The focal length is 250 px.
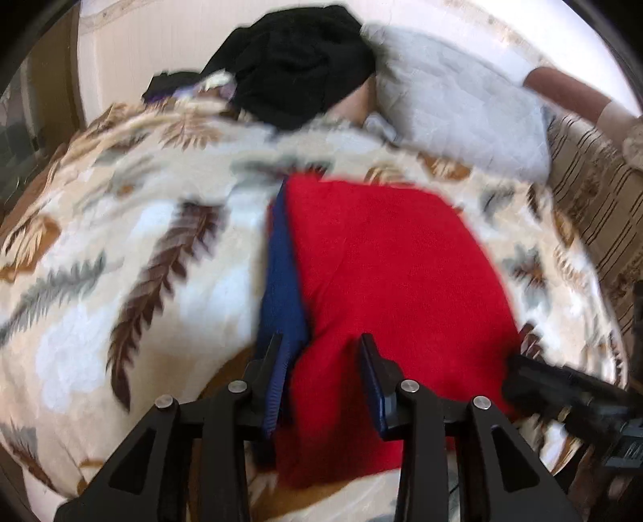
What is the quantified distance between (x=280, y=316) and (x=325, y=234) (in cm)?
6.5

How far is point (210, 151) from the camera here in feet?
1.041

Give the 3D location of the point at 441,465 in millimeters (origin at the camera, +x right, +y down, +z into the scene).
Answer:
(30, 47, 43)

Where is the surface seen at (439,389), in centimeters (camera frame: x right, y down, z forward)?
(6.6, 6.3, 11.7)

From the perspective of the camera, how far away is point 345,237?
17.2cm

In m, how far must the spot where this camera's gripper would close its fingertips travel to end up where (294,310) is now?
0.024

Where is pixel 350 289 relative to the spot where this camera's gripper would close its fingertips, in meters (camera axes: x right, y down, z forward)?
(0.018, -0.027, 0.013)

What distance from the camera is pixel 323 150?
1.196 ft

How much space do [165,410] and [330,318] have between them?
0.307 ft

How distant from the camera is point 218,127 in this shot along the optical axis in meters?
0.368

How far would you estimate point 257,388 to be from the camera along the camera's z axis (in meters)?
0.074

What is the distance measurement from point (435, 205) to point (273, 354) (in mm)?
219

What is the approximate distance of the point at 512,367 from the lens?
12.5 centimetres

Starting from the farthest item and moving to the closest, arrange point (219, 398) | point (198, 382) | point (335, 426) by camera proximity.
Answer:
1. point (198, 382)
2. point (335, 426)
3. point (219, 398)

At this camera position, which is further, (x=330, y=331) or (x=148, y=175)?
(x=148, y=175)

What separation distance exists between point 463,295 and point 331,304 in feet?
0.322

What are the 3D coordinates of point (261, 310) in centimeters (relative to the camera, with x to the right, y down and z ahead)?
(-3.8, 2.2, 15.4)

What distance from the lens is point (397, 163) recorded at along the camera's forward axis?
379 millimetres

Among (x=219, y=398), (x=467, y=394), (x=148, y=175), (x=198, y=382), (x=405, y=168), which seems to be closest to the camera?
(x=219, y=398)

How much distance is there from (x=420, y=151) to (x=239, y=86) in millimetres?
415

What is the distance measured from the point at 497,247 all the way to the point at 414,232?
207mm

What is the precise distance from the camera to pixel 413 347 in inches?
5.03

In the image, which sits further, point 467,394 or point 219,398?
point 467,394

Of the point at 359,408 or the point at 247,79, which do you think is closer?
the point at 359,408

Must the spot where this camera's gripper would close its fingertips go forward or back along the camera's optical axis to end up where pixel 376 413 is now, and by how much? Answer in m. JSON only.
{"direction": "back", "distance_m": 0.059}

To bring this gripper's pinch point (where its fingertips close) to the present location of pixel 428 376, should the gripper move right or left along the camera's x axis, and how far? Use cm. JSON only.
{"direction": "right", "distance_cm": 6.0}

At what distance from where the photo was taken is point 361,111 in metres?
0.471
